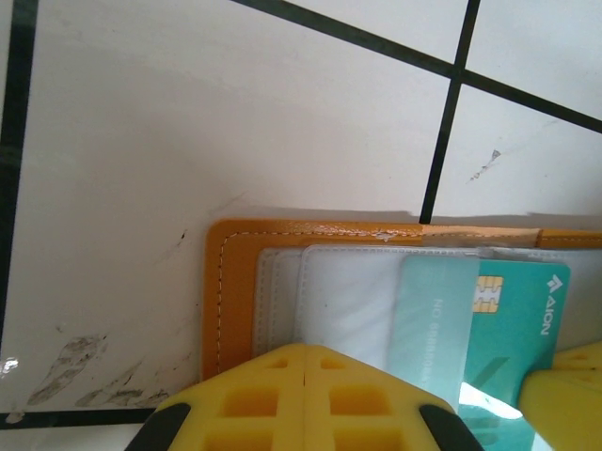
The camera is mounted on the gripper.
Q1. Estimate how far from the lens the surface at 367,295 is. Report lengths in cm. Round it. Answer in JSON.
A1. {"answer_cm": 10}

Q2. Quick one: the surface at 464,349 or the surface at 102,83, which is farther out from the camera? Answer in JSON.
A2. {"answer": "surface at 464,349"}

Q3. the camera and the surface at 293,223 less than 20 centimetres apart? Answer in JSON.
A3. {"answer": true}

Q4. How far from the surface at 310,30 is the surface at 293,223? Report lengths in cm. Round it. Answer in JSON.
A4. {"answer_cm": 5}

Q5. depth of the surface at 171,317
Report lengths in cm. Round it. Answer in JSON.
A5. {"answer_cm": 9}

